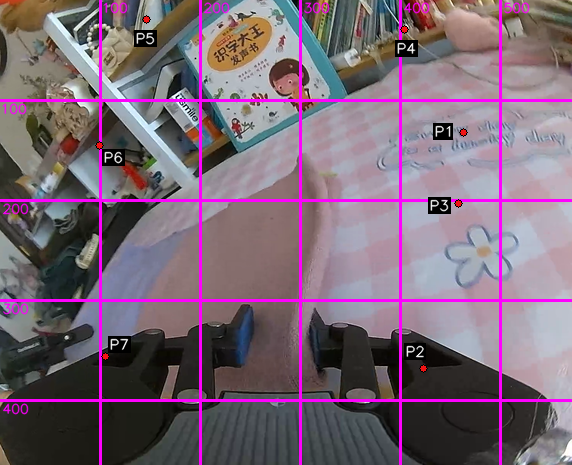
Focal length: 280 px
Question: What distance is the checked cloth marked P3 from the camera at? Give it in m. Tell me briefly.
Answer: 0.163 m.

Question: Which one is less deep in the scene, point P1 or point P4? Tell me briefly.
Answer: The nearer one is point P1.

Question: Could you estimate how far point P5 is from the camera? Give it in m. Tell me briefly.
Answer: I'd estimate 0.407 m.

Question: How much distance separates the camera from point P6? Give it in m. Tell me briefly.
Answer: I'd say 0.878 m.

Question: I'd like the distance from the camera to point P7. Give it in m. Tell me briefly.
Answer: 0.066 m.

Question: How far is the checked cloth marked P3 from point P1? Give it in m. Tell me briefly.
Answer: About 0.095 m, straight-line.

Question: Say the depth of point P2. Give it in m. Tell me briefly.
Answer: Close to 0.062 m.

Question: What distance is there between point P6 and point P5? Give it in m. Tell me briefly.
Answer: About 0.637 m apart.

